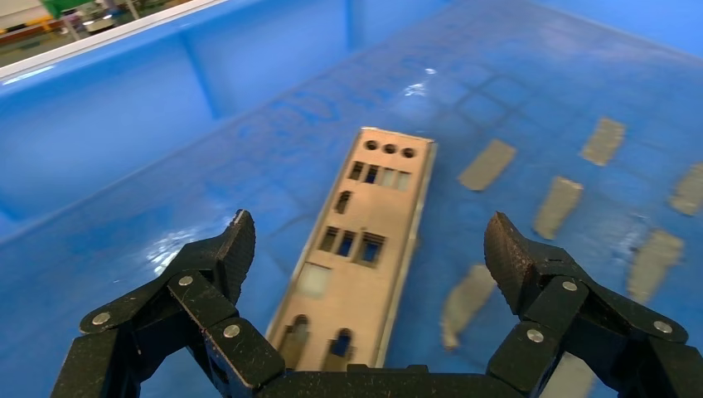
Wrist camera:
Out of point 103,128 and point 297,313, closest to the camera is point 297,313.
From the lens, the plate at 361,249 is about 19.2 cm away.
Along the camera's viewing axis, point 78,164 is 21.9 cm out.
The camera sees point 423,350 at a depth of 16.7 cm.
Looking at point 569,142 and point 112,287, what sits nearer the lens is point 112,287.
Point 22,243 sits 21.4 cm from the camera.
